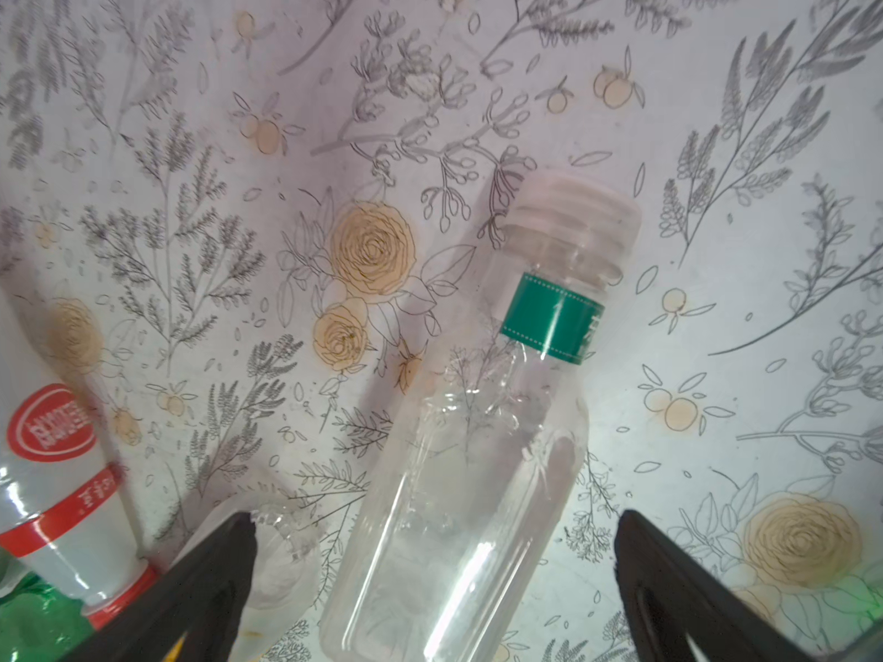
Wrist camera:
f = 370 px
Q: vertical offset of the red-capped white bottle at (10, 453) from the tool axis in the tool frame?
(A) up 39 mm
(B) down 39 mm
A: B
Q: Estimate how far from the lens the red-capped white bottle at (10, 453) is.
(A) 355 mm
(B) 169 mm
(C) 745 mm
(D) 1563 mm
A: B
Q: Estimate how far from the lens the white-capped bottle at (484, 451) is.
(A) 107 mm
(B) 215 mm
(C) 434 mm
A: A
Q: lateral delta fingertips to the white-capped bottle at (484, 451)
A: Right 15 mm
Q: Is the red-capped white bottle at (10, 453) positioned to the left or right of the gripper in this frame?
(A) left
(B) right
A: A
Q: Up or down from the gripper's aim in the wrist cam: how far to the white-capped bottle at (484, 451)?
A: Up 9 mm
